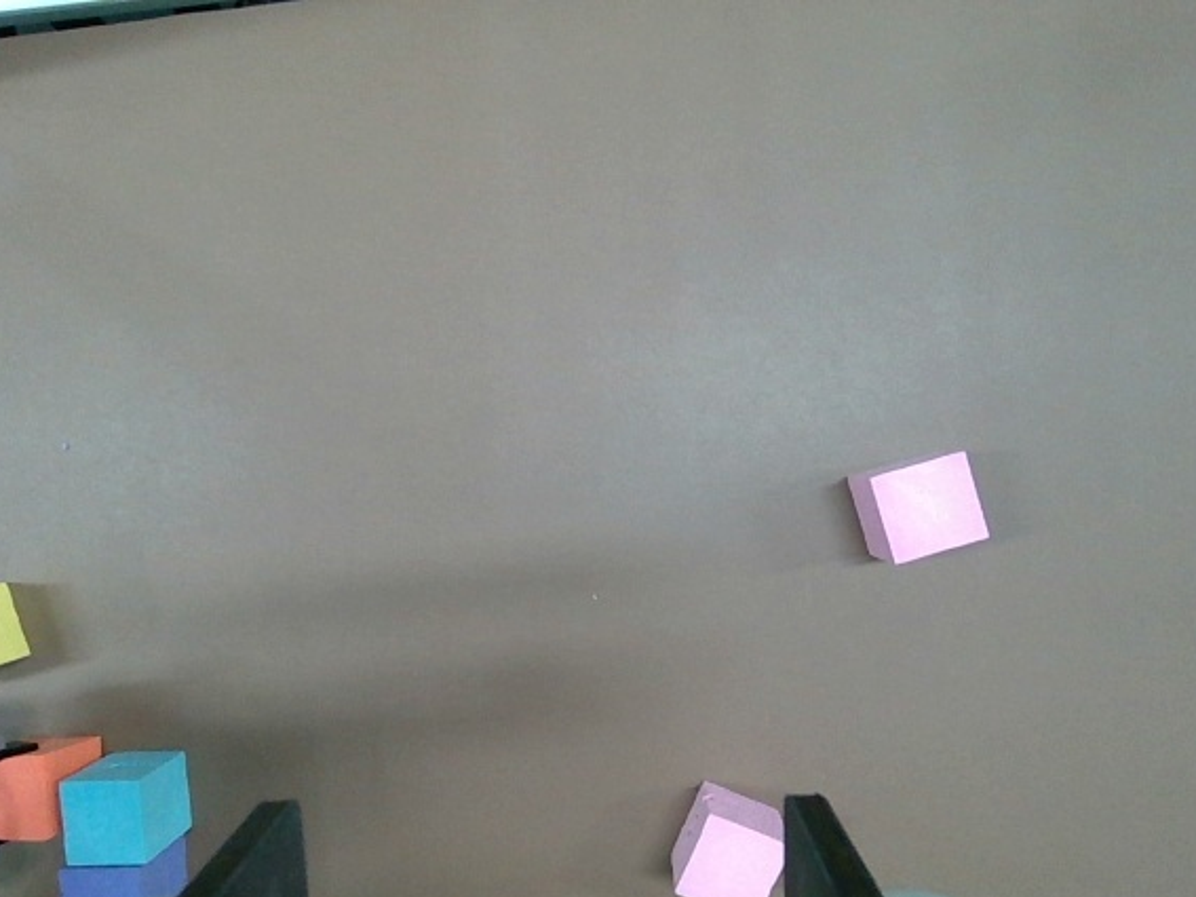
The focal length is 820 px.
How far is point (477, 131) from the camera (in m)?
0.581
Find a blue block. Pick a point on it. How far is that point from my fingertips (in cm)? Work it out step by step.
Where the fingertips would meet: at (545, 807), depth ≈ 16.4 cm
Blue block: at (127, 803), depth ≈ 56.4 cm
Ahead = object depth - fingertip depth = 56.4 - 16.4 = 40.0 cm
Right of the fingertips ≈ -31.8 cm
Down from the fingertips ≈ 14.5 cm
Distance = sqrt(ahead^2 + right^2 + down^2) = sqrt(40.0^2 + (-31.8)^2 + 14.5^2) = 53.1 cm
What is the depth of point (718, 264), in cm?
57.7
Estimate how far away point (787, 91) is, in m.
0.567
